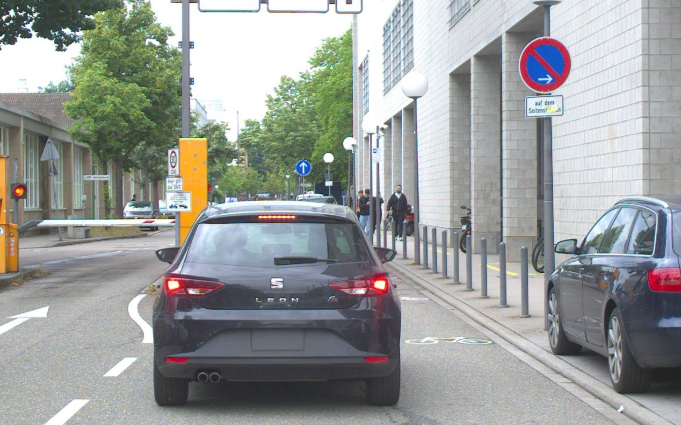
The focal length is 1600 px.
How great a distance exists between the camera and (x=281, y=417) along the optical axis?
10981mm

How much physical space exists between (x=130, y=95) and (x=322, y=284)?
57809 millimetres

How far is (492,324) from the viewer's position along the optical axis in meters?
19.0

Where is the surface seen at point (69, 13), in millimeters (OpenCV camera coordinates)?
(-6660, -4865, 39382)

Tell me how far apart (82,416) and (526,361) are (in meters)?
5.29

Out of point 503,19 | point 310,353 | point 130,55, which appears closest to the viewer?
point 310,353

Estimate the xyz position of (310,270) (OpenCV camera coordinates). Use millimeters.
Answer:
(-195, 375, 10481)

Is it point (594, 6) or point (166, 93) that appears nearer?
point (594, 6)

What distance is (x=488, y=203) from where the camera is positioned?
1516 inches

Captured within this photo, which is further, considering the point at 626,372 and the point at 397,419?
the point at 626,372

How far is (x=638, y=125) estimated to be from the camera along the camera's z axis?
2174 cm

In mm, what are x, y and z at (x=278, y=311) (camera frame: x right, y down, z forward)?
(-401, 638, 10356)

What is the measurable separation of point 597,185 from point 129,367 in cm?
1233

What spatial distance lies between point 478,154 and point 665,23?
23.2 meters

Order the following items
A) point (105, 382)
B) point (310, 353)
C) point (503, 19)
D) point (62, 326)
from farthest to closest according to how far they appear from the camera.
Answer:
point (503, 19) → point (62, 326) → point (105, 382) → point (310, 353)

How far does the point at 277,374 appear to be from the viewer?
10292 millimetres

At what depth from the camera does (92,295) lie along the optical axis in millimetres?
23785

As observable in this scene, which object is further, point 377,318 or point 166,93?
point 166,93

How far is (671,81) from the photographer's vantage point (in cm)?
2073

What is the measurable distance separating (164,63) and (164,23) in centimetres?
222

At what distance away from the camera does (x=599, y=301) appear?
1286cm

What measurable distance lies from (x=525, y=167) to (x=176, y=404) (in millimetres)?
22922

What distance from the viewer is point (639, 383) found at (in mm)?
11542
